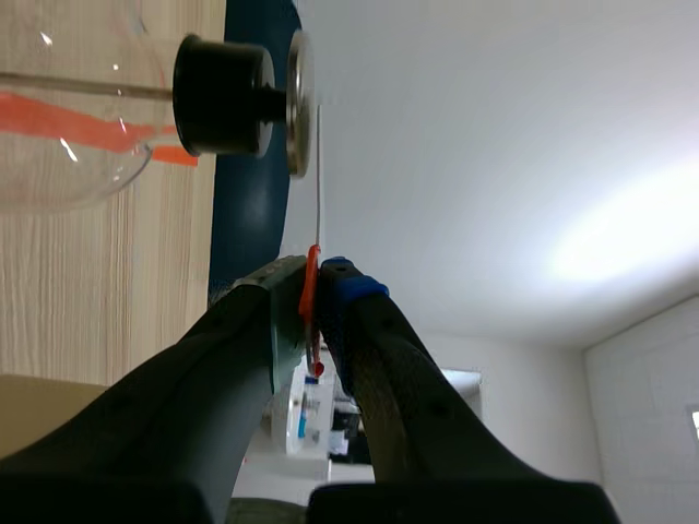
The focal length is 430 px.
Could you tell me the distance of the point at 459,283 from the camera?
198.0 cm

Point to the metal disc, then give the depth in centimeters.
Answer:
(297, 104), 13.0 centimeters

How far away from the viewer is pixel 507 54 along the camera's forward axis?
0.980m

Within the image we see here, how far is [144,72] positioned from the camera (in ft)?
0.413

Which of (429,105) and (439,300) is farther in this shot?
(439,300)

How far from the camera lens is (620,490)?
211.8 cm

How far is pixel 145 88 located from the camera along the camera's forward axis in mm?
127

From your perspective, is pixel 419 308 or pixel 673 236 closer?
pixel 673 236

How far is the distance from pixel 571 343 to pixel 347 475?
1493 mm

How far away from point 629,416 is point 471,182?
1.627 meters

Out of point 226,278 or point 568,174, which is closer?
point 226,278

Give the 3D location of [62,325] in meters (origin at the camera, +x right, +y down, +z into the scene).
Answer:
(-0.192, 0.044, 0.276)

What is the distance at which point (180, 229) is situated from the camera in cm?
44.7

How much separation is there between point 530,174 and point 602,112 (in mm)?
272

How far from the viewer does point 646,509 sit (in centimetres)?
195.5

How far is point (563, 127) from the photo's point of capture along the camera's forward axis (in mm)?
1147

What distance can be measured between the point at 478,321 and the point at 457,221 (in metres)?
0.955

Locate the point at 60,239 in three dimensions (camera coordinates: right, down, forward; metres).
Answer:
(-0.187, -0.013, 0.267)
